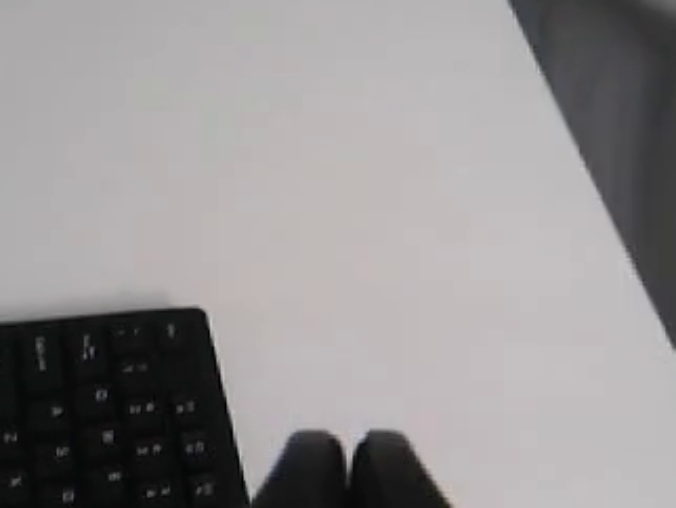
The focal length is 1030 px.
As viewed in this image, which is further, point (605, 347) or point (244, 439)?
point (605, 347)

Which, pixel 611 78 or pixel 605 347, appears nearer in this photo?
pixel 605 347

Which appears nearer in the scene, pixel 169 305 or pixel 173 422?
pixel 173 422

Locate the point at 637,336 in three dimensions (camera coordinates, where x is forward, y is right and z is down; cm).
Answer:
(59.7, 17.2, 4.8)

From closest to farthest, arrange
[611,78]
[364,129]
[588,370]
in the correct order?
1. [588,370]
2. [364,129]
3. [611,78]

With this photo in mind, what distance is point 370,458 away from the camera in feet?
0.36

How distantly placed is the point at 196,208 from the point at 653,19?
937mm

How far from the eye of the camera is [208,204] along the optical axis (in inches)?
21.42

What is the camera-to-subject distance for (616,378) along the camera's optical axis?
57.4 centimetres

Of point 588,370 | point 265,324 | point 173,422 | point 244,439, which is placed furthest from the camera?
point 588,370

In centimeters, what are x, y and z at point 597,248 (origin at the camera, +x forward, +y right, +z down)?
(62.8, 15.7, -0.3)

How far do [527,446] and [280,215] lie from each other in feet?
0.58

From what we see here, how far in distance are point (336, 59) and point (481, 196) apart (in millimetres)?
124

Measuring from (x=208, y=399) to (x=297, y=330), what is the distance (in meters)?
0.07

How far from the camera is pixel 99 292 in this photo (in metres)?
0.49

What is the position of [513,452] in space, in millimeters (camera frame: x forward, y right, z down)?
(522, 89, 100)

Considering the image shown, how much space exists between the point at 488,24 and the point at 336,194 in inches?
8.34

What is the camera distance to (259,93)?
0.60 m

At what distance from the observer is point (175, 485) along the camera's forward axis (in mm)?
431

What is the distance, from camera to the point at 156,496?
16.66 inches

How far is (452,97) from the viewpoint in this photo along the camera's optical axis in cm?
65.9

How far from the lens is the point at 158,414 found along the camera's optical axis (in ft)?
1.46

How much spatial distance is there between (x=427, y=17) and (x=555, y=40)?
87.6cm
